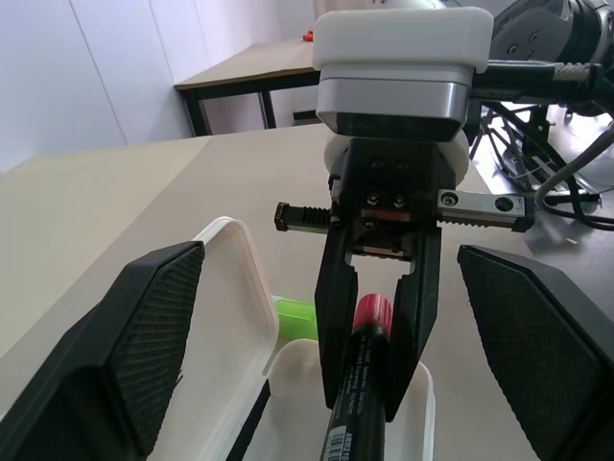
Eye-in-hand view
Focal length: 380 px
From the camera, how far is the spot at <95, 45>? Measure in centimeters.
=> ~86.3 cm
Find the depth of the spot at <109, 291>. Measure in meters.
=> ~0.069 m
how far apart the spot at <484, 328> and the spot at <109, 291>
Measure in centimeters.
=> ~8.0 cm
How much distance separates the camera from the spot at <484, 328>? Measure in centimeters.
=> ~8.8 cm
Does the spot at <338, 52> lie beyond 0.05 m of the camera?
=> Yes
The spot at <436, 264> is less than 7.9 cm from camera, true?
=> No
